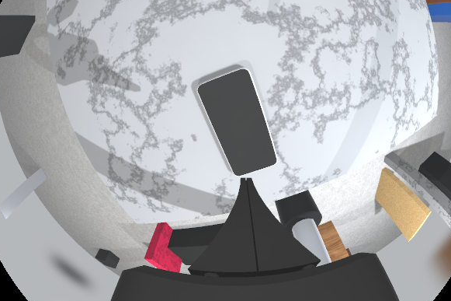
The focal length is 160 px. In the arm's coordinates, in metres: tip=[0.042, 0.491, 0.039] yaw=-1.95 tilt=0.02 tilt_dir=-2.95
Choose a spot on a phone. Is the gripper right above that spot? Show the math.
Phone: pixel (238, 120)
Spot straight below the gripper: (239, 132)
Error right in the image ~ -0.002 m
Error up in the image ~ 0.015 m
Image right, in the arm's axes = (cos(yaw), sin(yaw)) = (cos(-1.95), sin(-1.95)) = (-0.370, -0.929)
Image up, in the arm's axes = (-sin(yaw), cos(yaw)) = (0.929, -0.370)
Move = error right * image right + error up * image up = -0.002 * (-0.370, -0.929) + 0.015 * (0.929, -0.370) = (0.015, -0.004) m
Goal = tip + move = (0.042, 0.491) + (0.015, -0.004) = (0.057, 0.487) m
Distance to move = sqrt(0.015**2 + (-0.004)**2) = 0.016 m
Lined up (within 0.02 m)? 0.016 < 0.02, so yes
